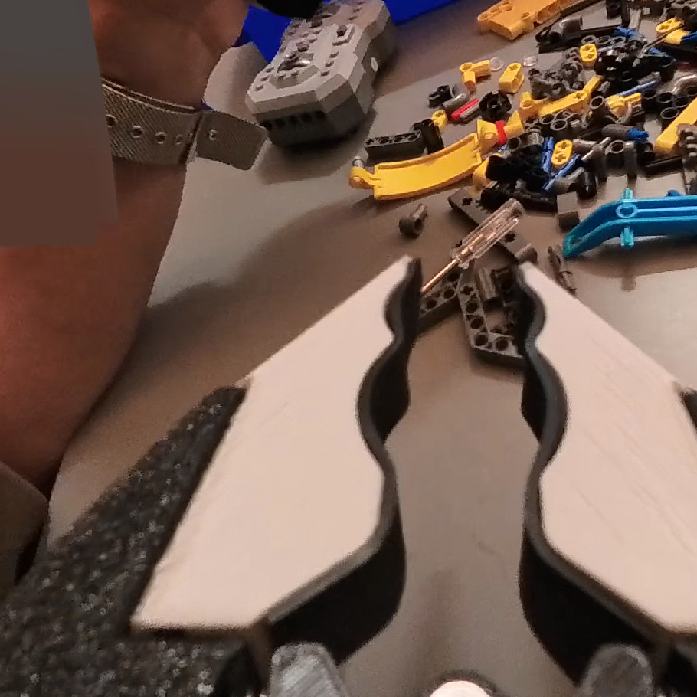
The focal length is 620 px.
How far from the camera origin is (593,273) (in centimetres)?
21.1

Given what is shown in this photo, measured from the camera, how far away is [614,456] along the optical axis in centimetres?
7.8

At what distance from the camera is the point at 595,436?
8.1 centimetres

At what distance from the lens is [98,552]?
0.257 ft

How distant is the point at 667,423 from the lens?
0.08 meters

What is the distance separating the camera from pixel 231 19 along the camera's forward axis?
0.24m

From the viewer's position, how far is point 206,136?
0.27 metres

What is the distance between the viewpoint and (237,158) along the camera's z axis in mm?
290

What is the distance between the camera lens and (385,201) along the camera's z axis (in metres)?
0.29
